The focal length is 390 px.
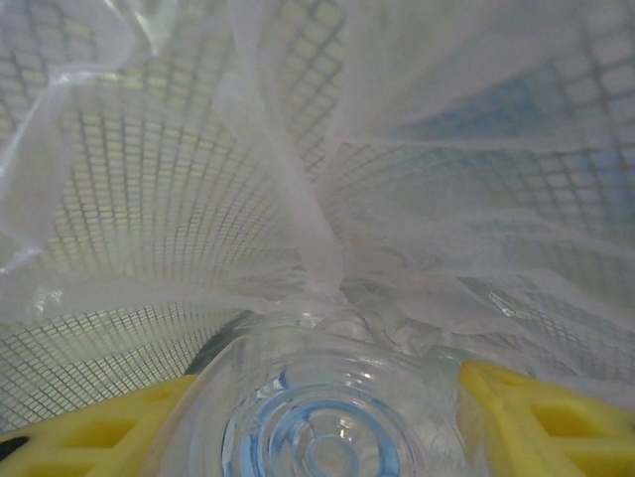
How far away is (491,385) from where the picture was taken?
0.246 feet

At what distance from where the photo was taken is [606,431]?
62mm

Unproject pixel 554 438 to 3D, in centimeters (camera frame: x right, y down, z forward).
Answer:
(3.6, 3.1, 6.0)

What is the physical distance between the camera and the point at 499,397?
0.238 ft

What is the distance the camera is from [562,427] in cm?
6.6

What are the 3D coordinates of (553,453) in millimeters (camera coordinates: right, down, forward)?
(35, 32, 57)

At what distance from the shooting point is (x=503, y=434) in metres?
0.06

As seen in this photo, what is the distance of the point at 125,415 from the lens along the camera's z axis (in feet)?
0.23

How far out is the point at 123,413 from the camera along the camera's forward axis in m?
0.07

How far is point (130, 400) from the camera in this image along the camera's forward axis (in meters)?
0.07
